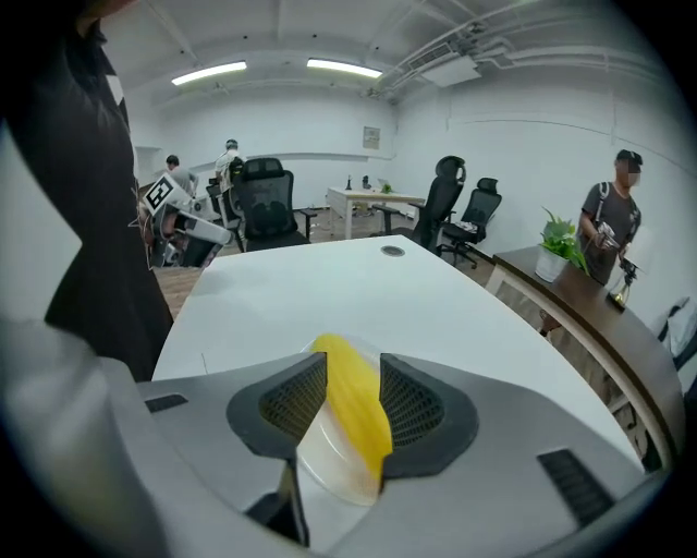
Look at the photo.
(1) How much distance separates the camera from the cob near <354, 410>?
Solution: 10.8 cm
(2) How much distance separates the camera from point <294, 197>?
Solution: 378.3 cm
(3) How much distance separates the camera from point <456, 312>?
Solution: 25.6 cm
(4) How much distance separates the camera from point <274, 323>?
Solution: 22.9 cm
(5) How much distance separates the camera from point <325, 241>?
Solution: 253.8 cm
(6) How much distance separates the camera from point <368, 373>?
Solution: 13.1 cm
